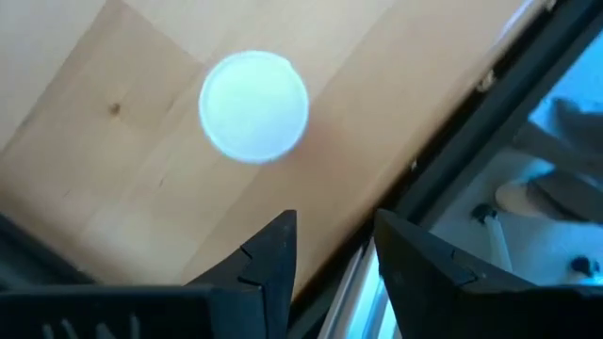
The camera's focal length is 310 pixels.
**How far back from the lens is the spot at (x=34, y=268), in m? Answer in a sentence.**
The distance from the camera to the spot at (x=34, y=268) is 0.136 m.

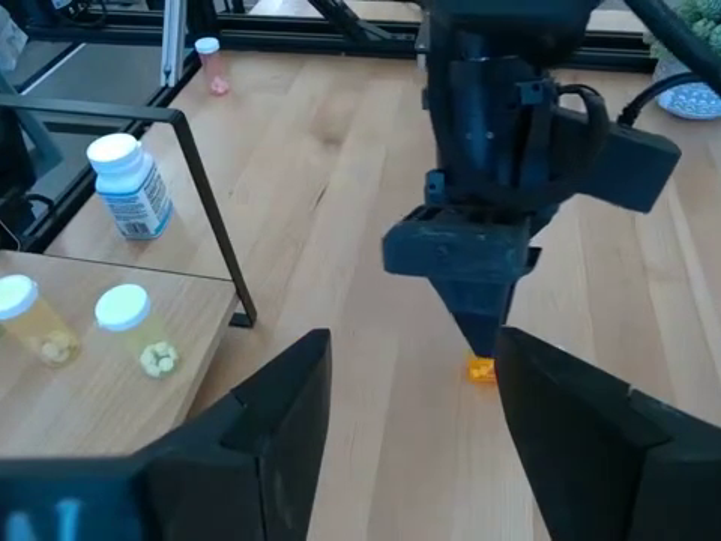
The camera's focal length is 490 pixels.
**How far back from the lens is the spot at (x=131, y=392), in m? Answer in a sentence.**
The distance from the camera to the spot at (x=131, y=392) is 0.295 m.

